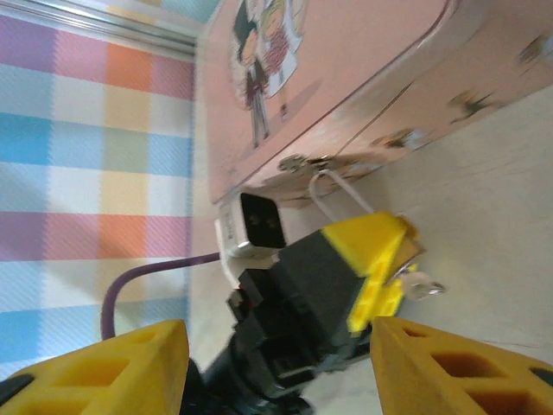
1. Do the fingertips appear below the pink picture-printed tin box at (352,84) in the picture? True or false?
True.
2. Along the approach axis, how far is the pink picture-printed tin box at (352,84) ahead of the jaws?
88 millimeters.
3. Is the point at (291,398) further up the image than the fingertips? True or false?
False.
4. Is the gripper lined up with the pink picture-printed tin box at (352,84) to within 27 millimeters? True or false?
False.
